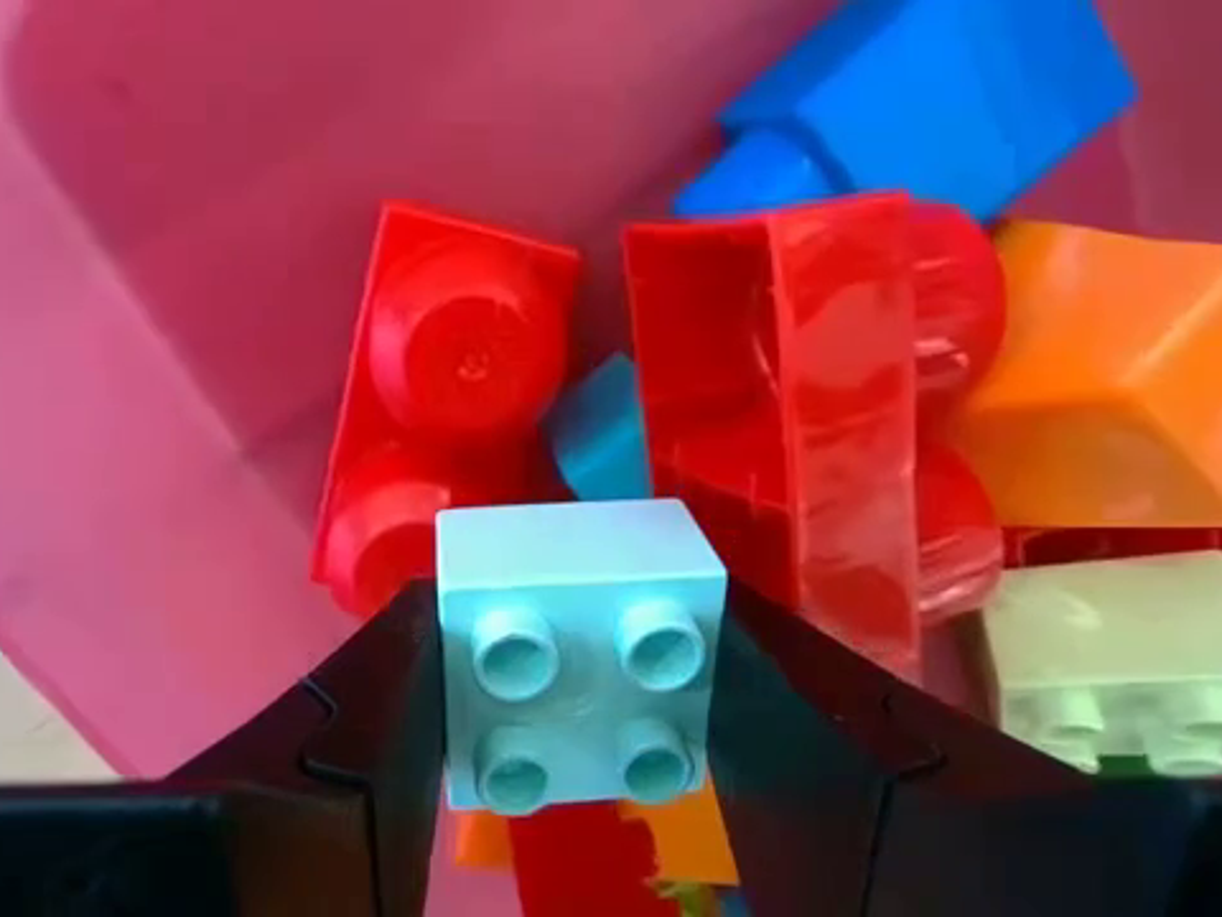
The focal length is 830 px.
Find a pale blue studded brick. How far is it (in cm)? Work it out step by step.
Location: (584, 584)
Edge pixels: (578, 502), (592, 798)
Size in the image = √((592 − 578)² + (798 − 502)²) = 296 px
True size ≈ 3.5 cm
Distance from the camera = focal length × true size / size in the image = 830 × 3.5 / 296 = 9.8 cm
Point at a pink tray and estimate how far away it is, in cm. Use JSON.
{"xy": [29, 199], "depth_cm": 13.1}
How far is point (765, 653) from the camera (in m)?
0.081
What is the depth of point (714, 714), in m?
0.092
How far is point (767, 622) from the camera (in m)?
0.088
